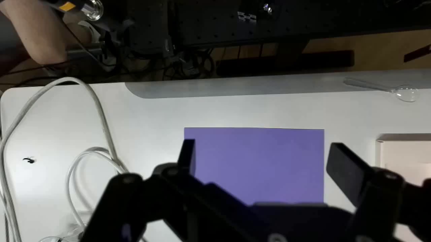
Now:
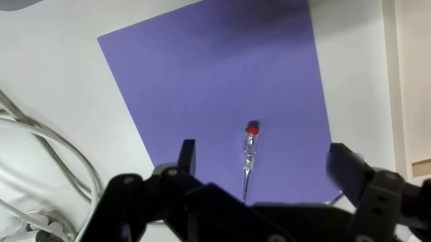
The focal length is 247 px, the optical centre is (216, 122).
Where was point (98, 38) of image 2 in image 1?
[185, 128]
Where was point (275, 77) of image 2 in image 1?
[292, 190]
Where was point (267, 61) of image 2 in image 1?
[289, 177]
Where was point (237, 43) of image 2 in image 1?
[272, 159]
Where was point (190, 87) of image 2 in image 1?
[231, 176]
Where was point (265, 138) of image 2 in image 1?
hidden
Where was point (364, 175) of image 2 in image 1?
on the gripper
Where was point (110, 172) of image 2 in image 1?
hidden
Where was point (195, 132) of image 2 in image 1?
hidden
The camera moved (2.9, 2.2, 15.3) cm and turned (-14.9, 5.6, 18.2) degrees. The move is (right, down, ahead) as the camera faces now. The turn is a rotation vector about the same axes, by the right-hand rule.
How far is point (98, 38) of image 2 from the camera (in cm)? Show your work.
In image 1: (185, 128)
Lens distortion: small
Corrected for the turn = (185, 128) rotated by (14.9, -5.6, -18.2) degrees = (153, 77)
Disparity in x = 153 − 98 = 55 px
Pixels from centre = 153 − 216 = -63 px
Depth = (focal length × move right − pixels from centre × move ahead) ÷ disparity = (247 × 2.9 − (-63) × 15.3) ÷ 55 = (716.3 − (-963.9)) ÷ 55 = 1680.2 ÷ 55 = 30.5 cm
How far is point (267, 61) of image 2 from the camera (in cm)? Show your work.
In image 1: (289, 177)
Lens distortion: small
Corrected for the turn = (289, 177) rotated by (14.9, -5.6, -18.2) degrees = (266, 92)
Disparity in y = 92 − 61 = 31 px
Pixels from centre = 92 − 122 = -30 px
Depth = (focal length × move down − pixels from centre × move ahead) ÷ disparity = (247 × 2.2 − (-30) × 15.3) ÷ 31 = (543.4 − (-459)) ÷ 31 = 1002.4 ÷ 31 = 32.3 cm
